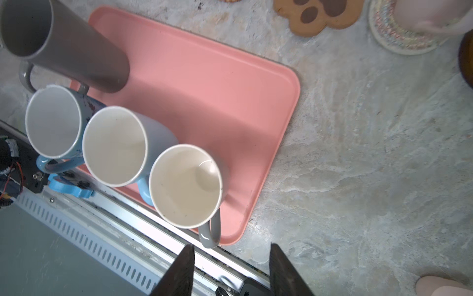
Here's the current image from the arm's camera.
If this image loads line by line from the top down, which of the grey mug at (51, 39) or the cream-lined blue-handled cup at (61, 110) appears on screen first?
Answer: the grey mug
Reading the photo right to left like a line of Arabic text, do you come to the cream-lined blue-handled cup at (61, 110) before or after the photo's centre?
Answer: after
